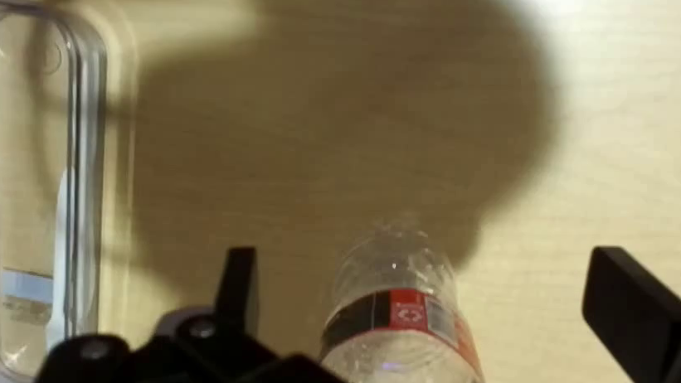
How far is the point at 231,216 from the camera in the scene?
36.3 centimetres

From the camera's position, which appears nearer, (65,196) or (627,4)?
(627,4)

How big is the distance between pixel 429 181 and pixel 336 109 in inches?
2.62

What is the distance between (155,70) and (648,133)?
10.68 inches

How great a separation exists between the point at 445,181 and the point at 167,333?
9.99 inches

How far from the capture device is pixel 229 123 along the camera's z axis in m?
0.348

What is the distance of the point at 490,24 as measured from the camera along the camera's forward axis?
1.067 feet

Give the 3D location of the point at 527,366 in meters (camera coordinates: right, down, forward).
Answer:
(0.114, 0.107, 0.374)

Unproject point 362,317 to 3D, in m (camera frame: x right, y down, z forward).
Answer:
(0.008, 0.047, 0.226)

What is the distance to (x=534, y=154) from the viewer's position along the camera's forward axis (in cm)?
34.1

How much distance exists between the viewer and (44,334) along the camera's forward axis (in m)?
0.390

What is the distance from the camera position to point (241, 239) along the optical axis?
1.201 ft

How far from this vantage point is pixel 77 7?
337mm

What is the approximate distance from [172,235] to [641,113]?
0.897 feet

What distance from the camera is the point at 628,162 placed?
0.339 metres

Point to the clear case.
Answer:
(15, 194)
